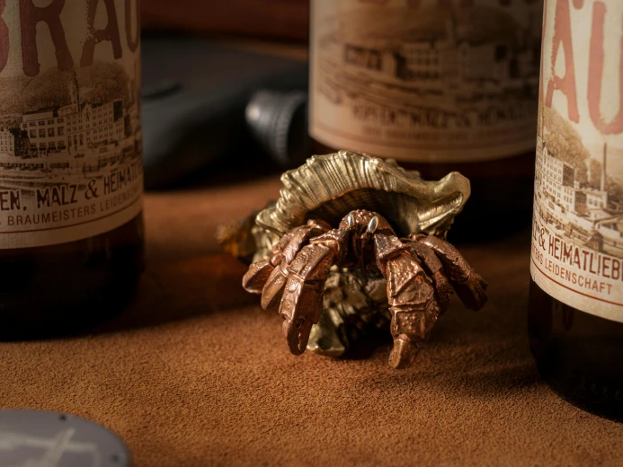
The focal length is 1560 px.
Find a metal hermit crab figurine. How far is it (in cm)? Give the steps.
Position in the image: (358, 254)
Edge pixels: (221, 243), (466, 261)
Size in pixels = √((466 - 221)² + (261 - 243)²) = 246 px
True size ≈ 5.7 cm
Distance = focal length × true size / size in pixels = 1560 × 5.7 / 246 = 36.1 cm
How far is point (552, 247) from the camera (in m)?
0.352
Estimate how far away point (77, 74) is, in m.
0.372
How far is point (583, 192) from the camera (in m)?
0.341
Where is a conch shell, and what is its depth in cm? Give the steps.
Position in the image: (333, 205)
Edge pixels: (237, 257), (457, 172)
Size in pixels = √((457 - 237)² + (257 - 172)²) = 236 px
True size ≈ 5.6 cm
Distance = focal length × true size / size in pixels = 1560 × 5.6 / 236 = 37.0 cm
